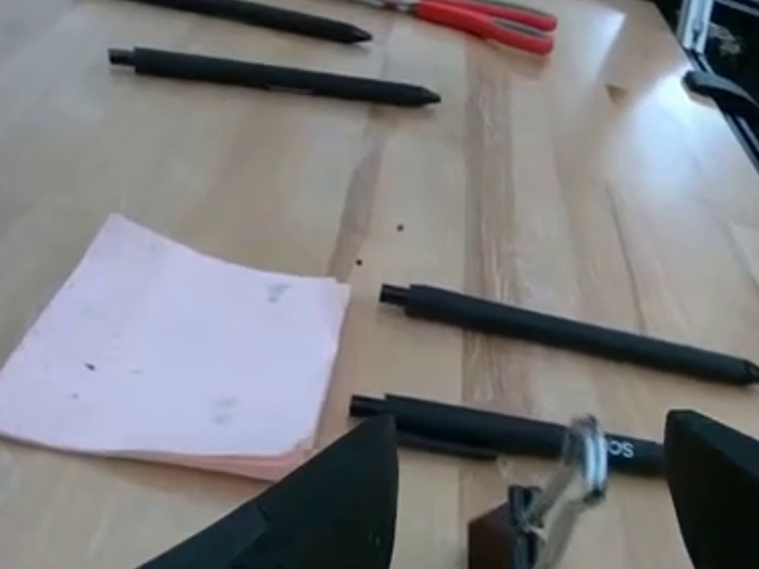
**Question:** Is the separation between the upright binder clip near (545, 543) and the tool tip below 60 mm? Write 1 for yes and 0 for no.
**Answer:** 1

